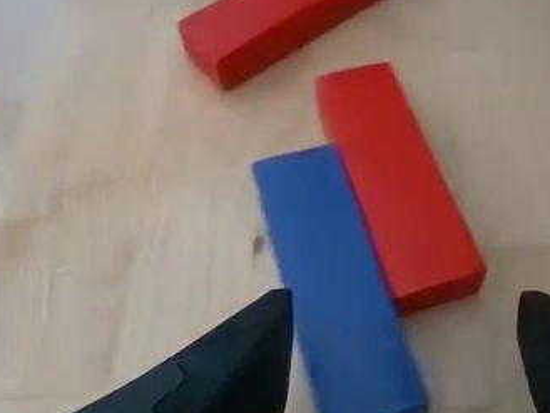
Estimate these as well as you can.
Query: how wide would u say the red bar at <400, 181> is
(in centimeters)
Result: 2.4cm
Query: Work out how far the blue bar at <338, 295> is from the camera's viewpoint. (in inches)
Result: 5.2in
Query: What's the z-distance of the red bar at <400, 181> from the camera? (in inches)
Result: 5.8in
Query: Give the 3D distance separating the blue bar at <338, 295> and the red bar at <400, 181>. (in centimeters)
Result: 3.6cm
